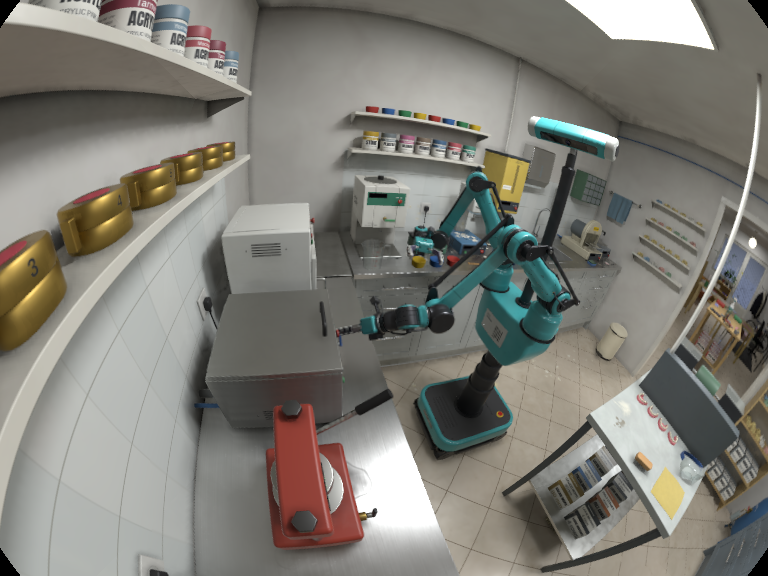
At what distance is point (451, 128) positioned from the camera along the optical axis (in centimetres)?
171.8

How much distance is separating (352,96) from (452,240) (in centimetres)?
119.6

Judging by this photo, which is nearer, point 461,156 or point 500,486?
point 500,486

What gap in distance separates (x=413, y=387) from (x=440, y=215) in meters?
1.340

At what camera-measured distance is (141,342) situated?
1.389ft

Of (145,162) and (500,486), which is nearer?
(145,162)

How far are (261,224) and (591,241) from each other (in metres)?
2.907

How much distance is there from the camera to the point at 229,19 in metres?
0.638

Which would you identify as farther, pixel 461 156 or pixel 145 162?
pixel 461 156

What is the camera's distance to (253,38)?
106.8 centimetres

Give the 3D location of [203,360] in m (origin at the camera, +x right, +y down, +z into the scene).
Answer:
(-0.605, 0.243, 0.781)

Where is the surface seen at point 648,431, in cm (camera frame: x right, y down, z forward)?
(112.3, 60.9, 68.9)

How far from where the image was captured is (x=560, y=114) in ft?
5.974

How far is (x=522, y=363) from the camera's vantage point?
7.498 feet

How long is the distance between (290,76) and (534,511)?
306.2cm

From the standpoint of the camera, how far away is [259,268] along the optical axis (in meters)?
0.883

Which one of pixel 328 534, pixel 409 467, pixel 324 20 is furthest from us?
pixel 324 20

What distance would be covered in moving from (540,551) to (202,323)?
207.6cm

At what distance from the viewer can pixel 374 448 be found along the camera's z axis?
0.699m

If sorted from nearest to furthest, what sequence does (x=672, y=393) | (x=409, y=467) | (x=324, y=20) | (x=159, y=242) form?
(x=159, y=242) → (x=409, y=467) → (x=672, y=393) → (x=324, y=20)

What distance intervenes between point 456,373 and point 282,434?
6.316 feet

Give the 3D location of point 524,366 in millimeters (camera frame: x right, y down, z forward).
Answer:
(1277, 713, 2254)

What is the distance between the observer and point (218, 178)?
538mm
